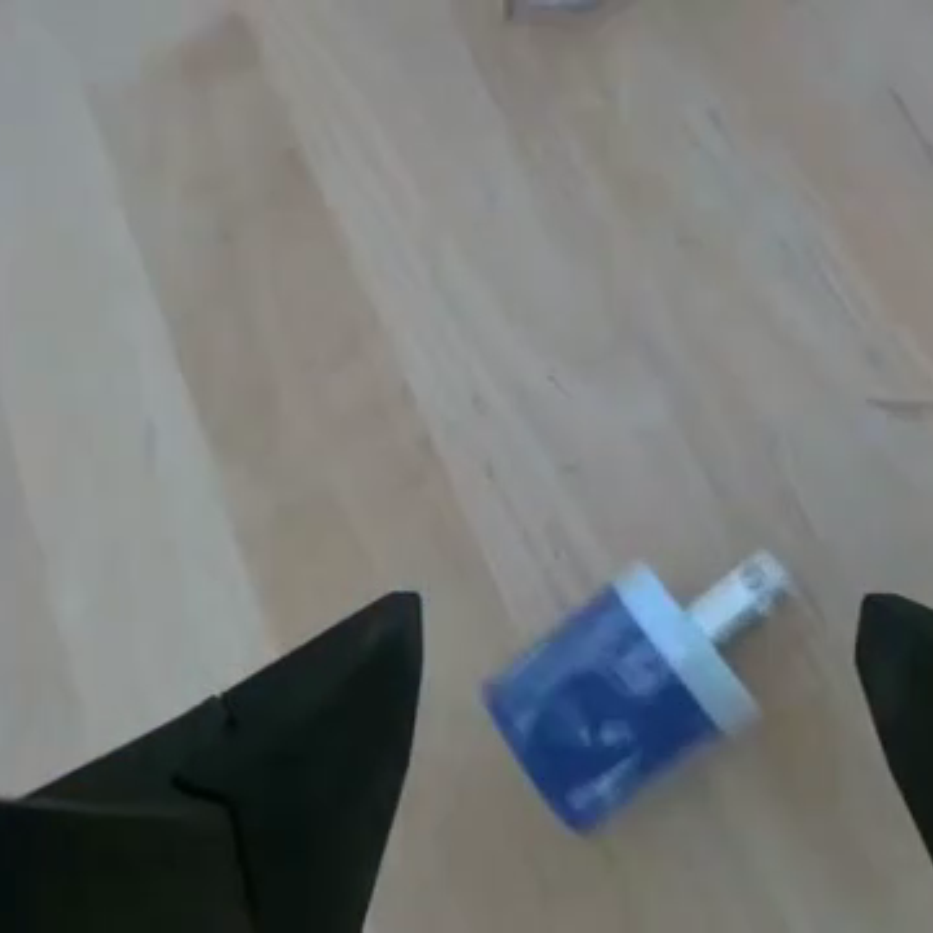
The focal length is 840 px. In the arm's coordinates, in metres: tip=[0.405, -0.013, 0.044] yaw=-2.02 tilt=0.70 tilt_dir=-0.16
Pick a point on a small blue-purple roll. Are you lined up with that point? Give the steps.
Small blue-purple roll: at (620, 695)
Going straight down, the gripper lands at: (656, 638)
Gap right in the image ≈ -0.006 m
Gap up in the image ≈ -0.008 m
Image right, in the arm's axes = (cos(yaw), sin(yaw)) = (cos(-2.02), sin(-2.02)) = (-0.434, -0.901)
Image up, in the arm's axes = (-sin(yaw), cos(yaw)) = (0.901, -0.434)
Move = gap right · image right + gap up · image up = -0.006 · (-0.434, -0.901) + (-0.008) · (0.901, -0.434) = (-0.005, 0.009) m
Target = tip + move = (0.405, -0.013) + (-0.005, 0.009) = (0.400, -0.004) m
Length of the move = √((-0.005)² + 0.009²) = 0.010 m
Lined up (within 0.02 m)? 0.010 < 0.02, so yes
